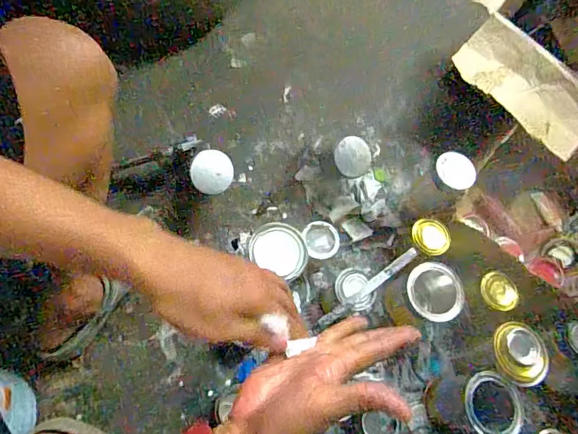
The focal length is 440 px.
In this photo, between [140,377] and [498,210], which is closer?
[140,377]

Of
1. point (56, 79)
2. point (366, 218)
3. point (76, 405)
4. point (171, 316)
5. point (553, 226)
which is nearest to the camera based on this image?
point (171, 316)

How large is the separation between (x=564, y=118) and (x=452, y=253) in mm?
402

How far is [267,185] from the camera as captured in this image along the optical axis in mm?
945

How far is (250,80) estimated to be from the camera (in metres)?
1.041

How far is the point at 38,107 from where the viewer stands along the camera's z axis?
46.7 centimetres

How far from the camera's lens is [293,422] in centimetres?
31.5

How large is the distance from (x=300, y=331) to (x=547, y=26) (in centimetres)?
118.0

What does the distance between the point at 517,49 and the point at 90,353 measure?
3.443 feet

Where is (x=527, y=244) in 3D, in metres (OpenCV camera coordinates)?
(0.526, 0.062, 0.966)

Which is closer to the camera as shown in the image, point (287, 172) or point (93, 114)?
point (93, 114)

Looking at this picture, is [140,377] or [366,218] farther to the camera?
[366,218]

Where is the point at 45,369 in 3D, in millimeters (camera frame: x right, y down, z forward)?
(-396, 248, 712)

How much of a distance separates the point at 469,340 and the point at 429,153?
0.429 meters

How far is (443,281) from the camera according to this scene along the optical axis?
79.3 cm

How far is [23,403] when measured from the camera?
668 millimetres

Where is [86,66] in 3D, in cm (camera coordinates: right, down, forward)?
(-21.4, -15.8, 46.1)

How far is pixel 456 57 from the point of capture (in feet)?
3.033

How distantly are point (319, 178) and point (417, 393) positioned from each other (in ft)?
1.533

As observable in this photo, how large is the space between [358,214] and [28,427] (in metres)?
0.674

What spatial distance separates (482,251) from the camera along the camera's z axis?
32.42 inches

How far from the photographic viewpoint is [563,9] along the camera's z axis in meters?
1.131

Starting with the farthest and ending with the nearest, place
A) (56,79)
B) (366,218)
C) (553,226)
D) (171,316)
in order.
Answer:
(553,226)
(366,218)
(56,79)
(171,316)
